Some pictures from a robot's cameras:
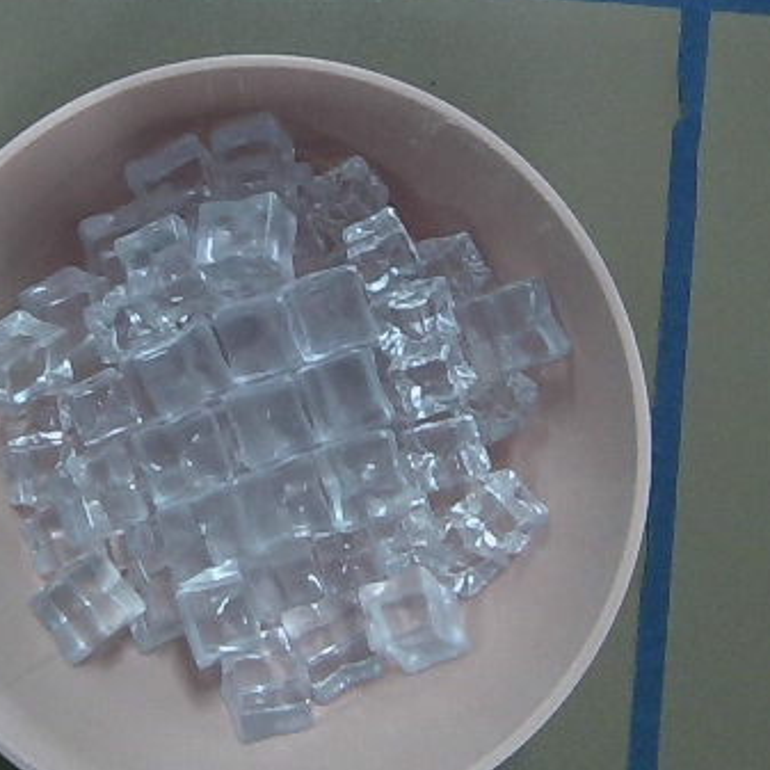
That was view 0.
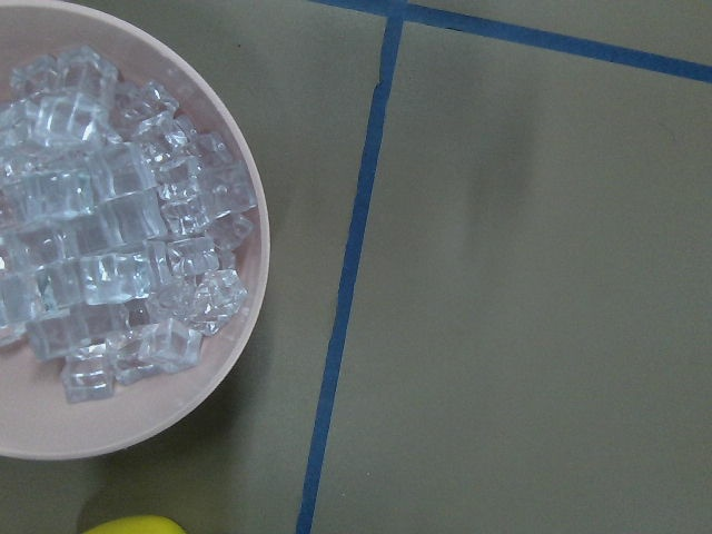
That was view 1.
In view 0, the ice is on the left.
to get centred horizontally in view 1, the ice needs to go right.
